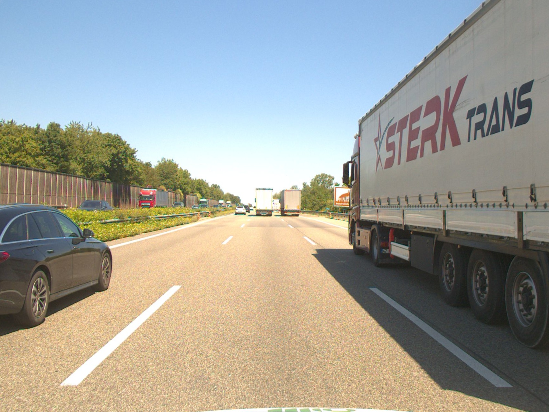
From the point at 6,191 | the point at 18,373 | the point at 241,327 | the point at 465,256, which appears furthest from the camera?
the point at 6,191

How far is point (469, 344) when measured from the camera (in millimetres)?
6207

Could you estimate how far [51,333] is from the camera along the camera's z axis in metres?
6.63

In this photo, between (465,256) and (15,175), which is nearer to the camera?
(465,256)

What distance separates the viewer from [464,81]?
792 cm

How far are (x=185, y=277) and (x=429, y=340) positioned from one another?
6.45m

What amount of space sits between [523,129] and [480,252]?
208 cm

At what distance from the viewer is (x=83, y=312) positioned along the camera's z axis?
793 centimetres

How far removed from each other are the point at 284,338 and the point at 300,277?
17.7 ft

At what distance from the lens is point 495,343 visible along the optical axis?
6282 mm

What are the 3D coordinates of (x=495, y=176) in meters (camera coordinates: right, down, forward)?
(2.76, -0.35, 6.87)

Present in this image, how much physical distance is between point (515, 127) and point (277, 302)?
14.4 ft

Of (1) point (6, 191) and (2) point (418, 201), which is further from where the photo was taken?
(1) point (6, 191)

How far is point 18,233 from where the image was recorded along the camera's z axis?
22.6 ft

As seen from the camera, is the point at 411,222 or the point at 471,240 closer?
the point at 471,240

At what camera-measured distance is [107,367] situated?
5.29m

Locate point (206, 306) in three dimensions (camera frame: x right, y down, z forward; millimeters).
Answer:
(-1056, 1474, 8572)

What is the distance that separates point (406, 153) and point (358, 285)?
9.05ft

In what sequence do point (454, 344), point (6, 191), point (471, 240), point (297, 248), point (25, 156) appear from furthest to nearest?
point (25, 156) > point (6, 191) > point (297, 248) > point (471, 240) > point (454, 344)

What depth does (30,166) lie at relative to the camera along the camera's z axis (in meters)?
69.3

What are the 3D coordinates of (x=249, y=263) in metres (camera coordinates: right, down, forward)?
(-0.67, 1.47, 14.88)

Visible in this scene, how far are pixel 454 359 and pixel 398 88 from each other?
7259mm

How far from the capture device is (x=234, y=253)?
18.0 meters
